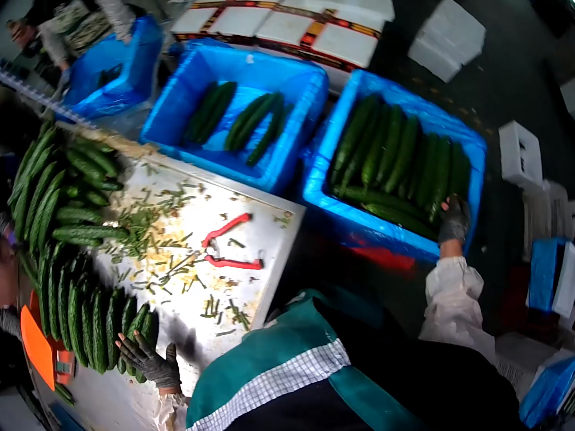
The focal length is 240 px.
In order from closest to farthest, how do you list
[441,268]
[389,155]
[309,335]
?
1. [309,335]
2. [441,268]
3. [389,155]

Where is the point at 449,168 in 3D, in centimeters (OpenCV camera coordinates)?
(43.4, -12.9, 53.4)

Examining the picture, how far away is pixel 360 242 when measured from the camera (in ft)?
1.905

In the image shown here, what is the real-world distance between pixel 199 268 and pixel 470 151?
77.3cm

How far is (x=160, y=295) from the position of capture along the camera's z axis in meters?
0.477

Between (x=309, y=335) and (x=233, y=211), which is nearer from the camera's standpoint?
(x=309, y=335)

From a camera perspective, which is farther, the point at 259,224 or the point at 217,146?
the point at 217,146

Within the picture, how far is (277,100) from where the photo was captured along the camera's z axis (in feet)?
2.374

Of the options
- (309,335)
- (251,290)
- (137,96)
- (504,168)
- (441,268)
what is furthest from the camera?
(504,168)

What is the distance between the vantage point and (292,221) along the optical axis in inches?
18.18

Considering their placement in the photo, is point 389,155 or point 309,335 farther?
point 389,155

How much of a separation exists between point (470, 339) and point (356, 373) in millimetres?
199

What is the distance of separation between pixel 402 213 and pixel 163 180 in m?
0.556

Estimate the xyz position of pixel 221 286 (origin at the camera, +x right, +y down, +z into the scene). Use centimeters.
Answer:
(-13.7, 14.5, 46.9)

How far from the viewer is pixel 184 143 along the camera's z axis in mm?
733

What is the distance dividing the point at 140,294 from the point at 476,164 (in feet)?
3.090

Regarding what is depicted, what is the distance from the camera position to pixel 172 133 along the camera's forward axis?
26.57 inches

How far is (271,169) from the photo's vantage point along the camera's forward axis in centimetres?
55.1

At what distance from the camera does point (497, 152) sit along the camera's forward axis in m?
1.236

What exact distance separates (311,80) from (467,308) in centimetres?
63.0

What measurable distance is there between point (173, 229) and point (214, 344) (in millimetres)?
267

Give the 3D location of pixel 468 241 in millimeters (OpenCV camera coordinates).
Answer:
(455, 66, 482)

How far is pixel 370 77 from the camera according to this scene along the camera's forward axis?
52.5 cm
